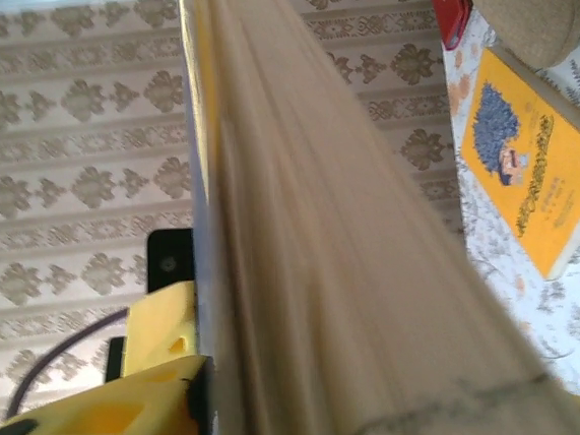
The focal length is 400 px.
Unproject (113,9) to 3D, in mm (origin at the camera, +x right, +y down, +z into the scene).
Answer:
(-285, -336, 645)

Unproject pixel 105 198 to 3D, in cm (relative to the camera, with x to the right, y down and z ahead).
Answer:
(-29.7, -3.0, 64.4)

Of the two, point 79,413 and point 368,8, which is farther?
point 368,8

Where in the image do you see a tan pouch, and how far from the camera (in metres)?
(527, 16), 0.316 metres

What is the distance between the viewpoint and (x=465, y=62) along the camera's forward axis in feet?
1.63

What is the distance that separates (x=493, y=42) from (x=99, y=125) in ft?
1.89

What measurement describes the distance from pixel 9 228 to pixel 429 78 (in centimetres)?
72.2

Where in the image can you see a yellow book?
[537,168]

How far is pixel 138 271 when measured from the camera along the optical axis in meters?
0.65

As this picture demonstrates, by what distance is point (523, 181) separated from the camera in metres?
0.38

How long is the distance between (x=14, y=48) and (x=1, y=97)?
3.19 inches

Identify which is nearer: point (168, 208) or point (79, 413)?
point (79, 413)

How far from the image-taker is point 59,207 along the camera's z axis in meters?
0.64

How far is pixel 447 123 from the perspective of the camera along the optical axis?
64.3 centimetres

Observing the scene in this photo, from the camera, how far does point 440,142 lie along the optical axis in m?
0.64

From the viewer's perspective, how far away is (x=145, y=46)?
646 mm

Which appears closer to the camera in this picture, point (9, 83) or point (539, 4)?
point (539, 4)

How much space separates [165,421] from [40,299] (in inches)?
27.63

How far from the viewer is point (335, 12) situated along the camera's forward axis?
64.4 centimetres
